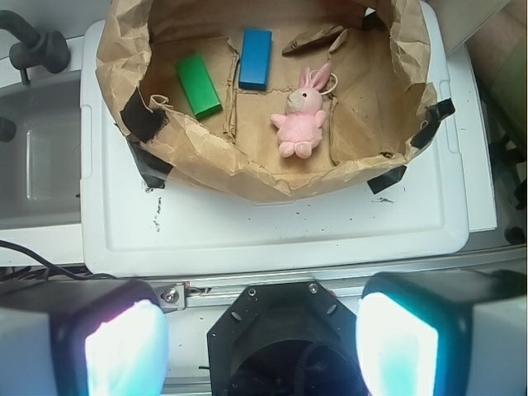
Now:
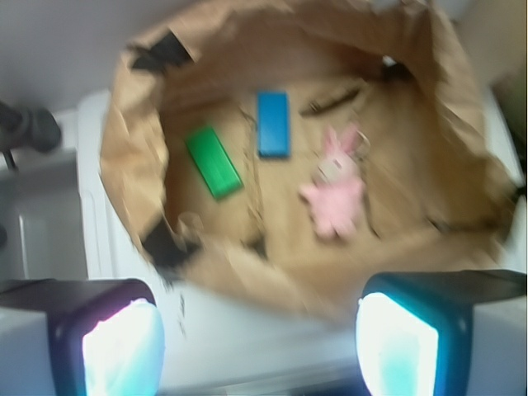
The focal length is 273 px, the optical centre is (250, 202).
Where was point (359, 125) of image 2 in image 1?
[331, 66]
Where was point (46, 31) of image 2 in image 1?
out of view
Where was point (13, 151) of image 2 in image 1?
[28, 69]
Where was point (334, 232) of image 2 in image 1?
[295, 155]
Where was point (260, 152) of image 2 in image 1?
[240, 81]
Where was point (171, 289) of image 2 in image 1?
[150, 192]
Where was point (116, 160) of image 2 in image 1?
[109, 58]
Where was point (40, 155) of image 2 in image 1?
[51, 74]
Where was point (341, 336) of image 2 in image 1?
[293, 249]
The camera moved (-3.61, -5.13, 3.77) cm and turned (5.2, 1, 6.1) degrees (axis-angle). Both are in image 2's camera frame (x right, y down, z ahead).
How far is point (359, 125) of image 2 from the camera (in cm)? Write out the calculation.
In image 1: (331, 66)
Lens distortion: small
Without the rotation = (331, 66) rotated by (-5.2, -1, -6.1) degrees = (310, 89)
Disparity in x = 310 − 359 = -49 px
Pixels from centre = 310 − 250 = 60 px
Depth = (focal length × move right − pixels from centre × move ahead) / disparity = (273 × (-3.61) − 60 × 3.77) / (-49) = (-985.53 − 226.2) / (-49) = -1211.73 / (-49) = 24.7 cm
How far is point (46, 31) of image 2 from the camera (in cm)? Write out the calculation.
In image 1: out of view, so can't triangulate
Depth ≈ 19.6 cm
